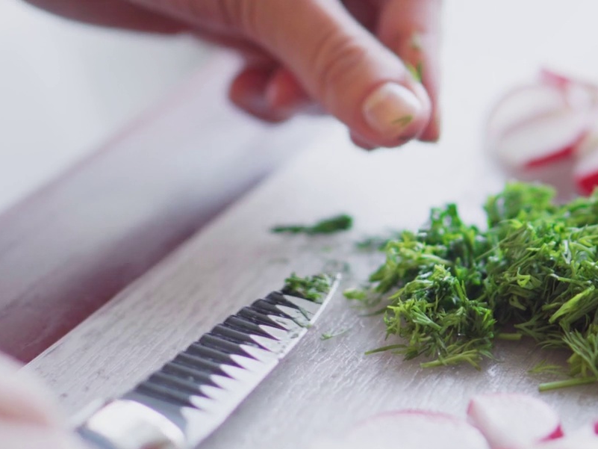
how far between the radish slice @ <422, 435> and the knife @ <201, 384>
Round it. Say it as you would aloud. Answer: five centimetres
